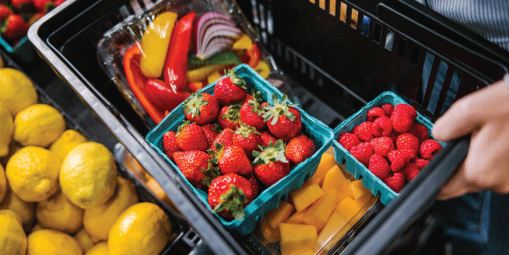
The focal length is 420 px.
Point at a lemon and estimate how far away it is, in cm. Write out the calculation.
Location: (89, 174)
Edges: (83, 208), (93, 142)
Size in pixels = √((93 − 83)² + (208 − 142)²) = 67 px
True size ≈ 6.2 cm
Distance from the camera = focal length × true size / size in pixels = 420 × 6.2 / 67 = 38.9 cm
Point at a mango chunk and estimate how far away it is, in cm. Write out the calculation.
Location: (321, 210)
Edges: (309, 224), (335, 191)
Size in pixels = √((335 − 309)² + (224 − 191)²) = 42 px
True size ≈ 3.7 cm
Distance from the camera = focal length × true size / size in pixels = 420 × 3.7 / 42 = 37.0 cm
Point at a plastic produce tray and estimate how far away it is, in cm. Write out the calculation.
Location: (275, 189)
Edges: (155, 127), (315, 169)
Size in pixels = √((315 − 155)² + (169 − 127)²) = 165 px
True size ≈ 13.7 cm
Distance from the camera = focal length × true size / size in pixels = 420 × 13.7 / 165 = 34.9 cm
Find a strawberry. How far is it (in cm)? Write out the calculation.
Location: (282, 118)
Edges: (273, 94), (290, 138)
Size in pixels = √((290 − 273)² + (138 − 94)²) = 47 px
True size ≈ 3.9 cm
Distance from the camera = focal length × true size / size in pixels = 420 × 3.9 / 47 = 34.9 cm
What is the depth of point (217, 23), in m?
0.474
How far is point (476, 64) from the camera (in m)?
0.322
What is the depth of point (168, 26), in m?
0.459
